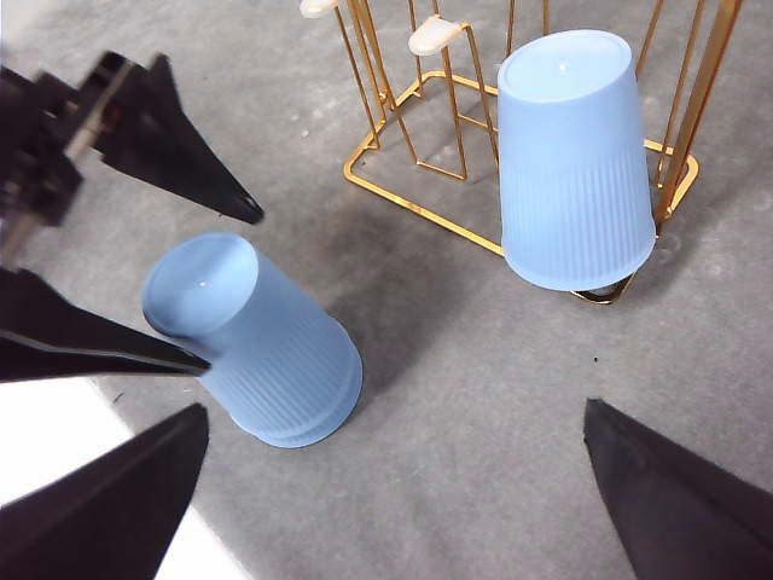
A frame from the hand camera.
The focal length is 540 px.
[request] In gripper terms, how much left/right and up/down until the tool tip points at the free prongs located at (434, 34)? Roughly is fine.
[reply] Right: 1 in / up: 4 in.
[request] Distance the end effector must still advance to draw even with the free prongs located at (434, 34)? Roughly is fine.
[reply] About 7 in.
